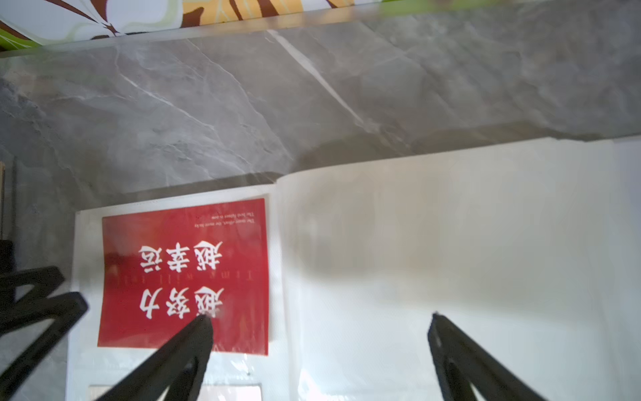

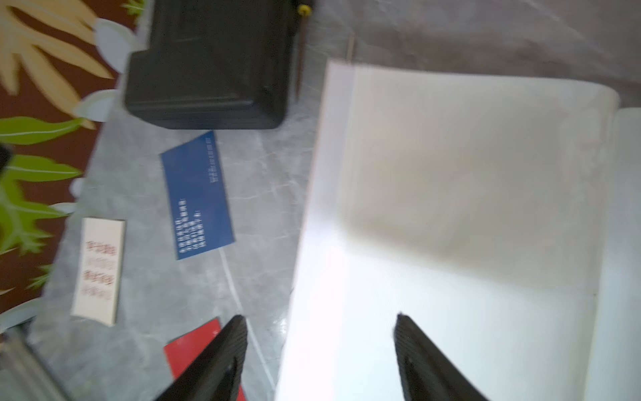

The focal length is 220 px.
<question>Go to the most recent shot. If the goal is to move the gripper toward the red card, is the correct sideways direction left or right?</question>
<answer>left</answer>
